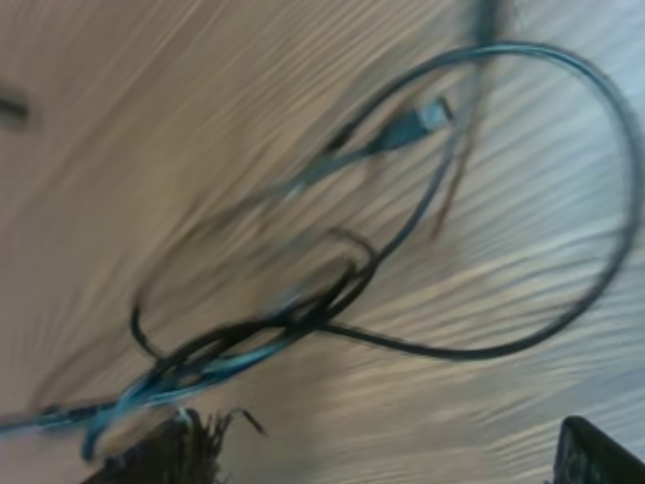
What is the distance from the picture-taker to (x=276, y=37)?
13.17 inches

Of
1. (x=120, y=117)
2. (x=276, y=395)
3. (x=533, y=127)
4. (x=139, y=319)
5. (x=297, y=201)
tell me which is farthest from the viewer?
(x=139, y=319)

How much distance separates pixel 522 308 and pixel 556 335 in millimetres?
20

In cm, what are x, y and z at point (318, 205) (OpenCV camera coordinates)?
(-0.1, -2.2, 34.1)

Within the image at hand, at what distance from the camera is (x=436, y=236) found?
29.8 centimetres

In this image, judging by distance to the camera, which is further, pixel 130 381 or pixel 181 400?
pixel 130 381

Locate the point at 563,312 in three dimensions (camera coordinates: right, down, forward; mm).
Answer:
(117, 34, 265)

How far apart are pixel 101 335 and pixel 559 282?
0.392 m

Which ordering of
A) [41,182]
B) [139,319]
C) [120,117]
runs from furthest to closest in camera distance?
[41,182] → [139,319] → [120,117]

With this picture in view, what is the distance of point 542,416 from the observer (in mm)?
283

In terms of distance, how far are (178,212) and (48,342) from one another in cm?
24.1

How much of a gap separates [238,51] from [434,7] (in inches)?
5.24

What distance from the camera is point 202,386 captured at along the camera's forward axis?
442mm

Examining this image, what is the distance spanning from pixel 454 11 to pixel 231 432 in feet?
1.075

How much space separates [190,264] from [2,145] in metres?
0.246

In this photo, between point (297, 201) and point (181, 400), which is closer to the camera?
point (297, 201)

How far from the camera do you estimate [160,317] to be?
1.489ft

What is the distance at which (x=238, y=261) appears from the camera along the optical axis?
1.283ft

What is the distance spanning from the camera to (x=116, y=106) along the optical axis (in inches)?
17.07

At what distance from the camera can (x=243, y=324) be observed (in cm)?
40.1

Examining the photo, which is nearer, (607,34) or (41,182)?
(607,34)

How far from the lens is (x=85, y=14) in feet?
1.425

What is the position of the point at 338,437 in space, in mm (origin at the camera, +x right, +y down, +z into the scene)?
(11, 126, 370)
